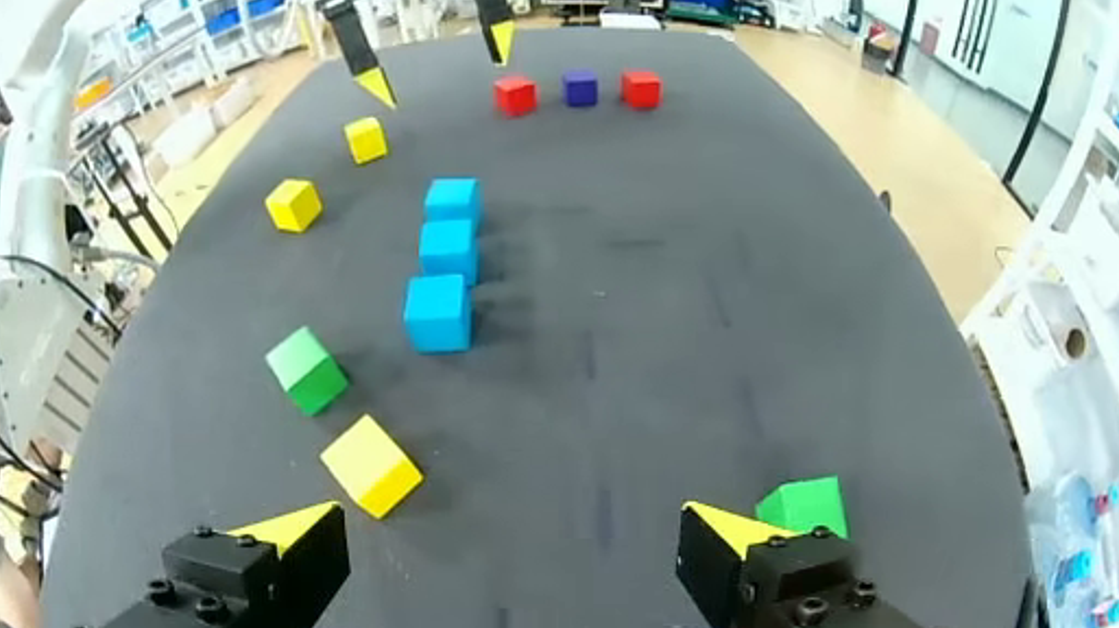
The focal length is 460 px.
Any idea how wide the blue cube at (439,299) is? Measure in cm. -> 3.4 cm
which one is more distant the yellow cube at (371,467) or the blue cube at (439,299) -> The blue cube
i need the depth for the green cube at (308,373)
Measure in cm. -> 21.5 cm
